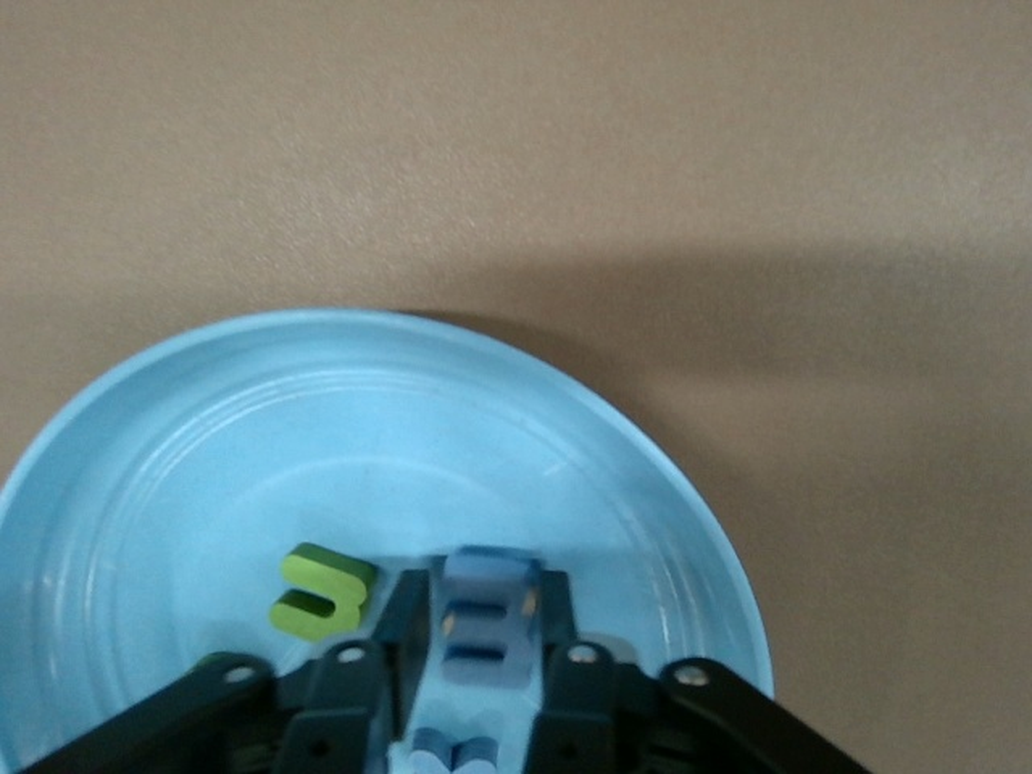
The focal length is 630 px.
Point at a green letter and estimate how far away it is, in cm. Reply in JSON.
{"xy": [324, 589], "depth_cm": 16.2}
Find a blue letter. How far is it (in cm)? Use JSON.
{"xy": [487, 626], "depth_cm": 15.3}
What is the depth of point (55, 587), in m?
0.17
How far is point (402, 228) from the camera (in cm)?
15.4
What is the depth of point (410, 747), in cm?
17.8
